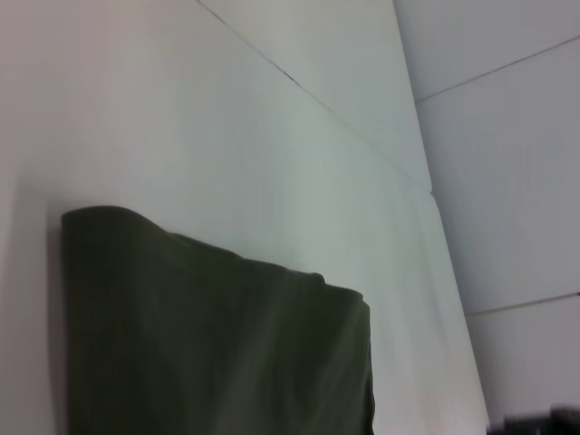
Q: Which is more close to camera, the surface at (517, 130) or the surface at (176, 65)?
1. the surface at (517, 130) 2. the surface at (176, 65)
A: 2
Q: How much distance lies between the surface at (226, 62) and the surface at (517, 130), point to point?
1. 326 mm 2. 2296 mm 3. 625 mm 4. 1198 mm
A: 3
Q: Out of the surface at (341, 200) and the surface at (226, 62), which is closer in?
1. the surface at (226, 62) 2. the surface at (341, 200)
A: 1
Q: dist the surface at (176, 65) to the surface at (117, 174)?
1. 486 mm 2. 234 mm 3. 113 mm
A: 3
